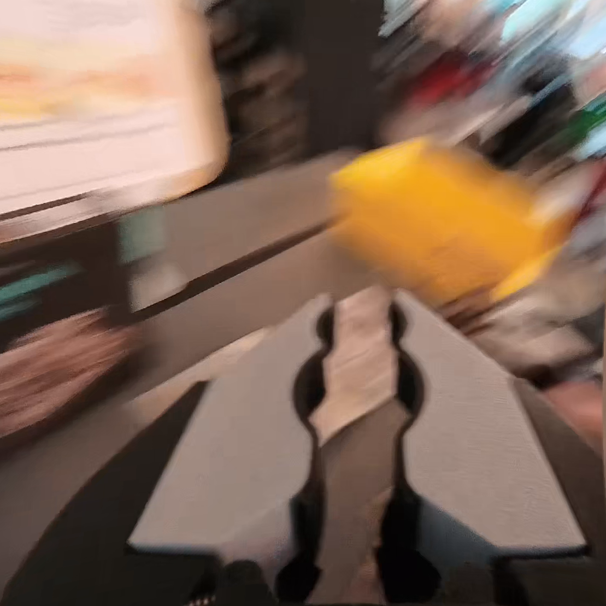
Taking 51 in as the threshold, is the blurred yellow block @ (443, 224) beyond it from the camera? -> no
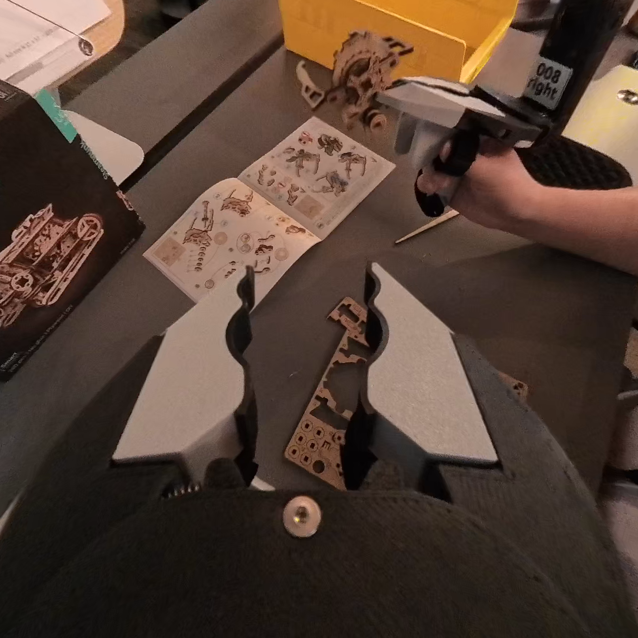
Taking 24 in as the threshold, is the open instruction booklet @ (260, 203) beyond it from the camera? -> no
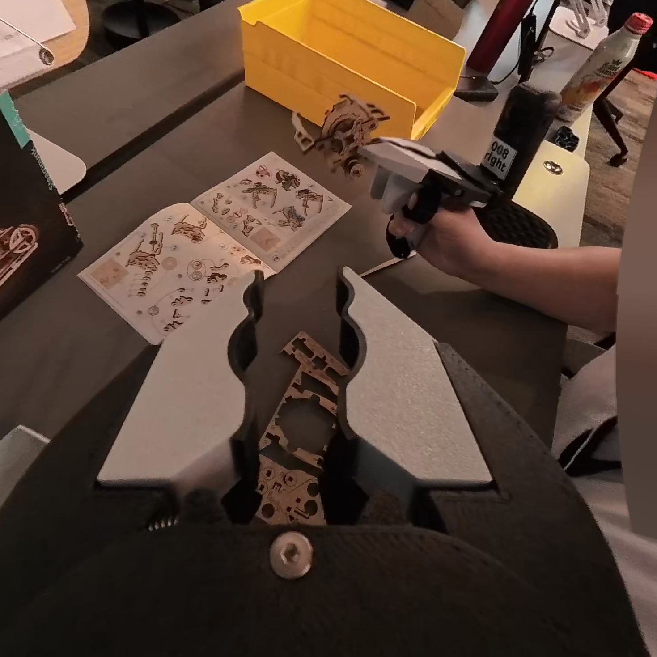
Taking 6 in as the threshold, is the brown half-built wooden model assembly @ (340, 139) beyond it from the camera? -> yes
